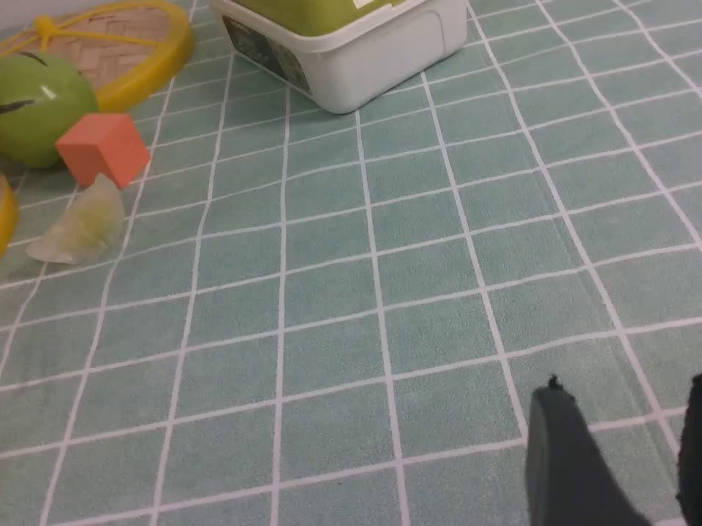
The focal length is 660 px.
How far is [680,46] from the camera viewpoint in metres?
0.421

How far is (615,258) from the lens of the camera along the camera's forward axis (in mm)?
303

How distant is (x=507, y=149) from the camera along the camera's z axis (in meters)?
0.383

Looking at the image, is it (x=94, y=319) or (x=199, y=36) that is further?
(x=199, y=36)

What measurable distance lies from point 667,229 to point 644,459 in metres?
0.124

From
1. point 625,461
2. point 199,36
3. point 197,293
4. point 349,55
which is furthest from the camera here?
point 199,36

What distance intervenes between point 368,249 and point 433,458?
12.8cm

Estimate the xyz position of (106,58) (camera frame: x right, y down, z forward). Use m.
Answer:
(-0.201, -0.169, 0.557)

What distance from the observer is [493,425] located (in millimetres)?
255

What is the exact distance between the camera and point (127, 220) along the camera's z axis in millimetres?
416

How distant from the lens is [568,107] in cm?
40.0

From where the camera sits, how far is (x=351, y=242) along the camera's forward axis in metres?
0.354

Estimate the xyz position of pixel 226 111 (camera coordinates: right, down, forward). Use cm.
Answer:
(-9.2, -11.2, 49.5)

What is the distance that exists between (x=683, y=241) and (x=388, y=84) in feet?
0.744

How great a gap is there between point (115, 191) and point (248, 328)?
14.2 centimetres

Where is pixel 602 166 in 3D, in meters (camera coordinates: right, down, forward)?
(0.134, -0.051, 0.352)

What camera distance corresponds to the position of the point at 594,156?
0.360 m

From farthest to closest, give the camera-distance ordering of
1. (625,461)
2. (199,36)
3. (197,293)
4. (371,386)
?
(199,36), (197,293), (371,386), (625,461)

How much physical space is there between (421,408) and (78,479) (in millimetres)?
147

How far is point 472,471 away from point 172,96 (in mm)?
401

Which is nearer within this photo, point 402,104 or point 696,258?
point 696,258

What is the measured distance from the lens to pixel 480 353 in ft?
0.922

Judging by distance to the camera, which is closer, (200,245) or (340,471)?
(340,471)
